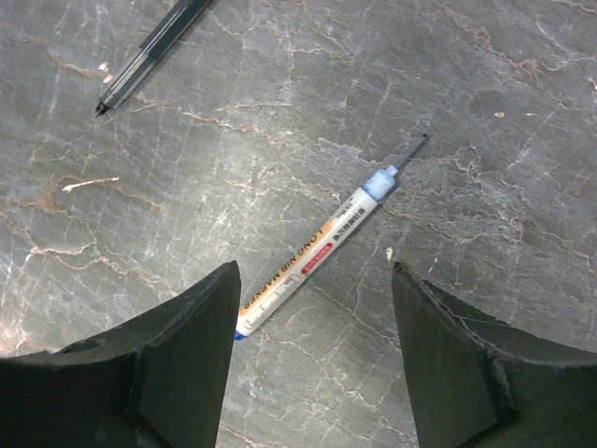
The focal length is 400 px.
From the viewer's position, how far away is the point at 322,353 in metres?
0.190

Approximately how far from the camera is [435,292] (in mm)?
111

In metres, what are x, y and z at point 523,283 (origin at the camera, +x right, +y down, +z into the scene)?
(0.097, 0.025, 0.167)

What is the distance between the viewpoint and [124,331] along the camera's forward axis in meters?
0.088

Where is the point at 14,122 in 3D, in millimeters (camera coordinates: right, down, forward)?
(-151, -54, 222)

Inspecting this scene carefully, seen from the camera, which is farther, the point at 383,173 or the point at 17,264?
the point at 17,264

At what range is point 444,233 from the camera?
0.173 m

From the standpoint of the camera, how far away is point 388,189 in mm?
177

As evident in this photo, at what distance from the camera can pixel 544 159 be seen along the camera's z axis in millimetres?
161

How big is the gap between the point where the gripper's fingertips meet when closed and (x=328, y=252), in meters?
0.035

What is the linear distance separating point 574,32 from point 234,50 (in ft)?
0.475

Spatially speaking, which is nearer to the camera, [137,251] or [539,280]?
[539,280]

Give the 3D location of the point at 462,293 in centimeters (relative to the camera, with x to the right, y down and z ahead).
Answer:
(7.2, 3.1, 17.3)

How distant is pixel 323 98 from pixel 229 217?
0.071m

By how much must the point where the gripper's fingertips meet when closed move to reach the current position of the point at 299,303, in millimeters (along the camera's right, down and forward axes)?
(-6, 21, 42)

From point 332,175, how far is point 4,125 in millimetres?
181

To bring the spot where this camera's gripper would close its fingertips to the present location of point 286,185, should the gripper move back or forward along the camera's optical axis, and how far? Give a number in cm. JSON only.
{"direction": "forward", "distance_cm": 3.9}

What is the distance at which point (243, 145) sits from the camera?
0.630ft

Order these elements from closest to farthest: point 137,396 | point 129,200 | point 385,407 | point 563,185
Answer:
1. point 137,396
2. point 563,185
3. point 385,407
4. point 129,200

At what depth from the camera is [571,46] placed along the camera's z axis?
0.156 metres

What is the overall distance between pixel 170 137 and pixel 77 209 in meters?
0.065

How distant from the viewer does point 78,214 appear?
216 mm

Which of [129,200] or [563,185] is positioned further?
[129,200]

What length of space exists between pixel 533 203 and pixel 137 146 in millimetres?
186

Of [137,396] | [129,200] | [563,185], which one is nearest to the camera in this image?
[137,396]

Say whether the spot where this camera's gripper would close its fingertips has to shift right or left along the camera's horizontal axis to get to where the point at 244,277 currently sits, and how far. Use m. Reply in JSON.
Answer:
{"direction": "left", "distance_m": 0.032}

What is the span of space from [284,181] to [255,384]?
0.101 m
